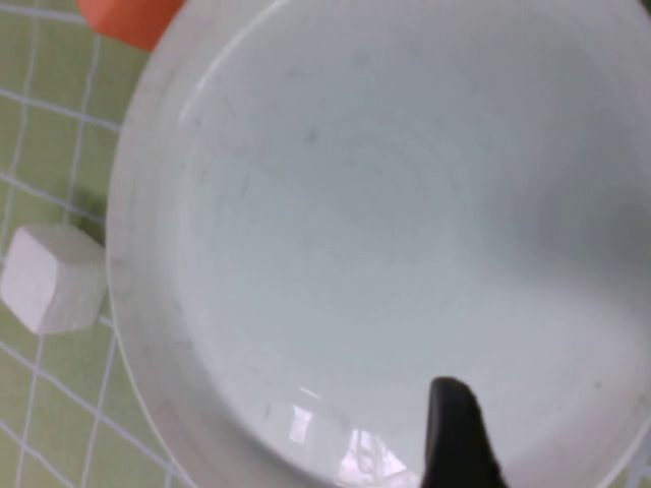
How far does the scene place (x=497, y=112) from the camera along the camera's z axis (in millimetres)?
167

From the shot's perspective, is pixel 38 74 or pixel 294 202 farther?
pixel 38 74

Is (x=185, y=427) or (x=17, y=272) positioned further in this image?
(x=17, y=272)

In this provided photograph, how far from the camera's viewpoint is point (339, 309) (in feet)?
0.641

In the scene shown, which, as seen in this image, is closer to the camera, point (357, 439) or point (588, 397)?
point (588, 397)

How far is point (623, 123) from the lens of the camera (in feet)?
0.505

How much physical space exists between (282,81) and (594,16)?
0.304 ft

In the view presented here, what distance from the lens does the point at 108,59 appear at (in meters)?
0.257

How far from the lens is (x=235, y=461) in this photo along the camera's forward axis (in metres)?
0.214

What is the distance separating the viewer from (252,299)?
0.700 ft

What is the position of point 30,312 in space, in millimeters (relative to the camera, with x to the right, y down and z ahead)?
(-113, 21, 239)

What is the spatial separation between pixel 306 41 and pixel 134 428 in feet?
0.538

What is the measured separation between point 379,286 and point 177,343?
0.082m

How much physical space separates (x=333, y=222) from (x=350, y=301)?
0.084ft

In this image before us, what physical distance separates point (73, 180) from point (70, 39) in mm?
61

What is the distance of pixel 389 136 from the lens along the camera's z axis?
0.599 ft

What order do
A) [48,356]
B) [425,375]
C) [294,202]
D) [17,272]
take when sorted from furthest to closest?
[48,356]
[17,272]
[294,202]
[425,375]

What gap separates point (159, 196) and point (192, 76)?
44mm

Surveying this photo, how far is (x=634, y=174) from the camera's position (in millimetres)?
153

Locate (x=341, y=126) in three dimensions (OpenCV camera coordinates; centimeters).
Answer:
(0.6, -4.1, 19.1)

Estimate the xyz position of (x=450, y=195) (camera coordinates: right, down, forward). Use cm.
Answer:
(3.6, -1.8, 17.5)

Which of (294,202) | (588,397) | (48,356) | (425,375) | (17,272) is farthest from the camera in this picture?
(48,356)

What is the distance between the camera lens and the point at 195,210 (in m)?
0.223
